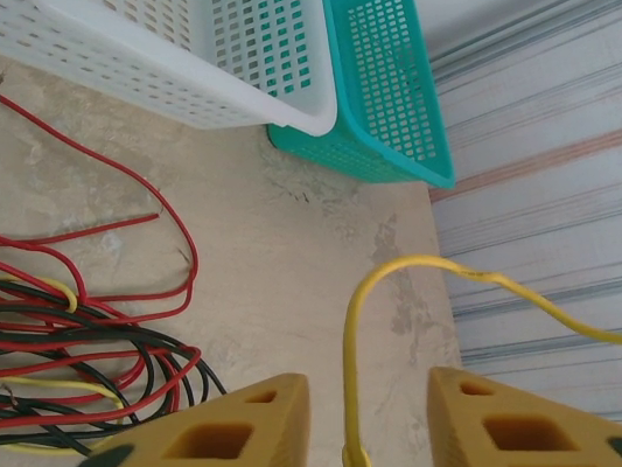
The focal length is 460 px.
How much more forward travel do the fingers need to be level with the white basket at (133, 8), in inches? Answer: That'd be 11.4 in.
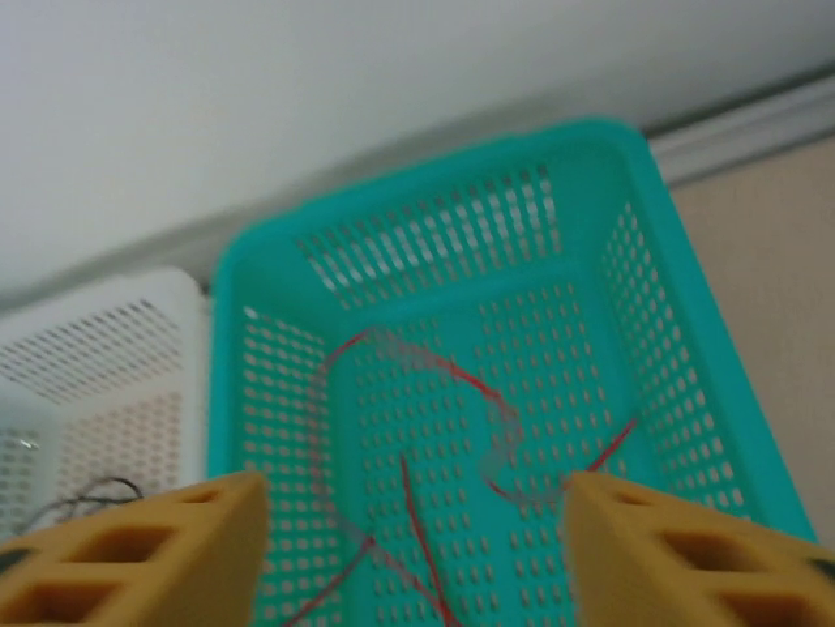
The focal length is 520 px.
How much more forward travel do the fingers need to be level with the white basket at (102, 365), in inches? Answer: That'd be 10.7 in.
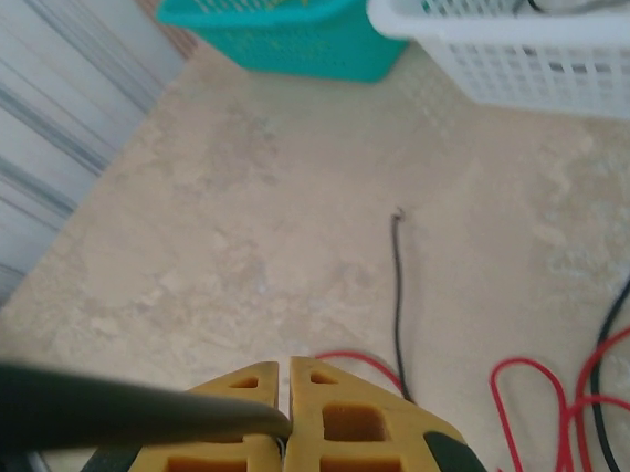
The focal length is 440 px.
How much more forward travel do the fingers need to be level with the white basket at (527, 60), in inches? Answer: That'd be 6.9 in.
